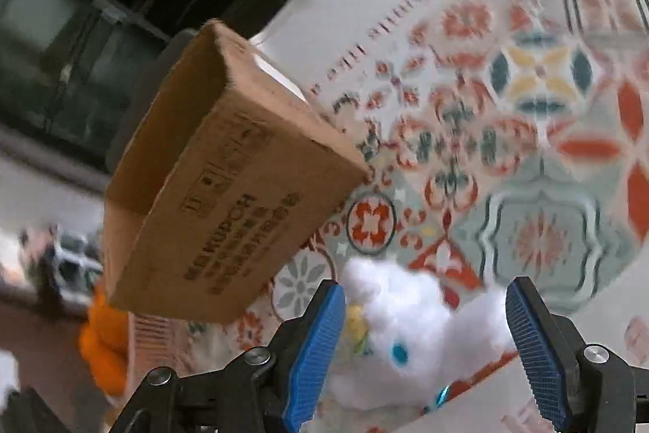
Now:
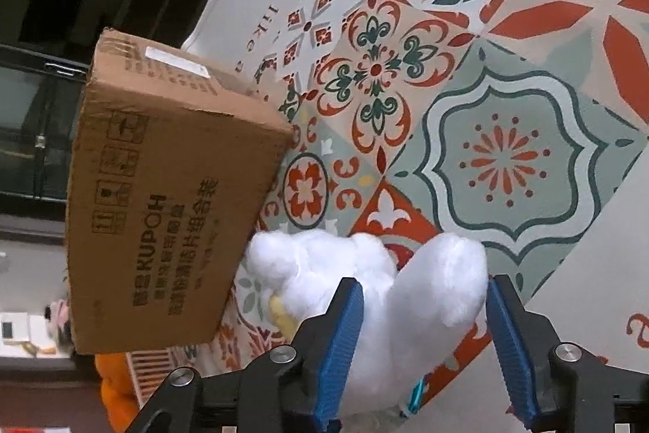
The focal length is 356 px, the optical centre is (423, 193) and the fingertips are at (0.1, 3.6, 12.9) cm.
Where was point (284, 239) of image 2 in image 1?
[372, 265]
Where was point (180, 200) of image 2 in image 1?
[266, 204]
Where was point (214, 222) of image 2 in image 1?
[283, 228]
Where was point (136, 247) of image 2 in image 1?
[211, 232]
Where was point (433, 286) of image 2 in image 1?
[486, 318]
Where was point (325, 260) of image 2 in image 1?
[401, 288]
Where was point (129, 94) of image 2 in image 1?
[263, 110]
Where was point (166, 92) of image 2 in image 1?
[289, 115]
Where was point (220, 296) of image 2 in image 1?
[255, 287]
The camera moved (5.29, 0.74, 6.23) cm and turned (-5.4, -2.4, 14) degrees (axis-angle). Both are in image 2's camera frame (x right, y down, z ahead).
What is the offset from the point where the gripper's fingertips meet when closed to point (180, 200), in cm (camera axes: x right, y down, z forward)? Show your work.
In image 1: (266, 204)
Lens distortion: too large to triangulate
Depth ≈ 19.5 cm
Right of the camera ≈ -16.0 cm
Down from the camera ≈ 0.4 cm
Offset = (right, down, depth) - fingertips = (-16.0, 0.4, 19.5) - (0.1, 3.6, 12.9) = (-16.1, -3.2, 6.6) cm
Is that point where the fingertips would close? no
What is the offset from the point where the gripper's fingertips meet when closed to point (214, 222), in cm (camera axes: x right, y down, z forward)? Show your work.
In image 1: (283, 228)
Lens distortion: too large to triangulate
Depth ≈ 22.6 cm
Right of the camera ≈ -15.2 cm
Down from the camera ≈ 2.1 cm
Offset = (right, down, depth) - fingertips = (-15.2, 2.1, 22.6) - (0.1, 3.6, 12.9) = (-15.3, -1.5, 9.7) cm
Is that point where the fingertips would close? no
